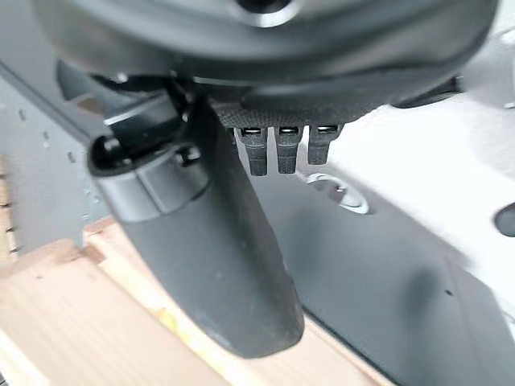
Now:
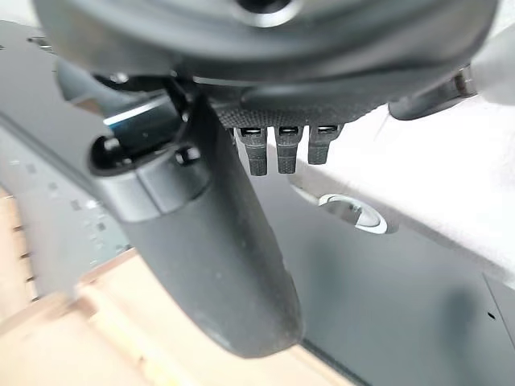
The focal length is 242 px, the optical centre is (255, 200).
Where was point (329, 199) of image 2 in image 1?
[318, 177]
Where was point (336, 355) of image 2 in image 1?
[315, 312]
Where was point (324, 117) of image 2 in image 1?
on the gripper
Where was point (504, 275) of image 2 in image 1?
[464, 261]
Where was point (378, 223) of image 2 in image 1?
[360, 204]
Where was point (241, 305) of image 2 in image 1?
moved
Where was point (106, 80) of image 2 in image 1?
on the gripper
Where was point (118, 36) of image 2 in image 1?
on the gripper
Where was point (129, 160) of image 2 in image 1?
on the gripper
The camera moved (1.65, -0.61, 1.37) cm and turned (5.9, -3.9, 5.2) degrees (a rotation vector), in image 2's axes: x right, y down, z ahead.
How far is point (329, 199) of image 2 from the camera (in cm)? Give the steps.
Same point in image 1: (318, 177)
Lens distortion: small
With the camera's turn undone = (318, 177) rotated by (-5.9, 3.9, -5.2) degrees = (334, 195)
Parallax in x = 334 − 329 = 5 px, too small to triangulate
Depth ≈ 58.0 cm
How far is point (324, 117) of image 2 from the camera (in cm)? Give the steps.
Same point in image 1: it moves with the camera, so can't triangulate
Depth ≈ 7.7 cm
